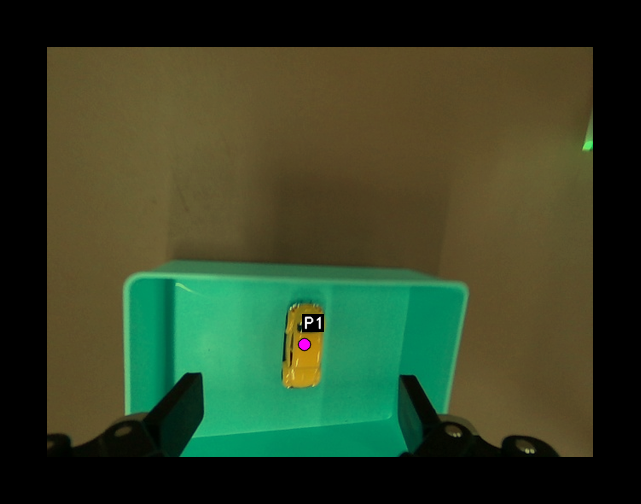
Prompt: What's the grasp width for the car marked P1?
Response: 0.045 metres.

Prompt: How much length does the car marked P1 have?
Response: 0.102 metres.

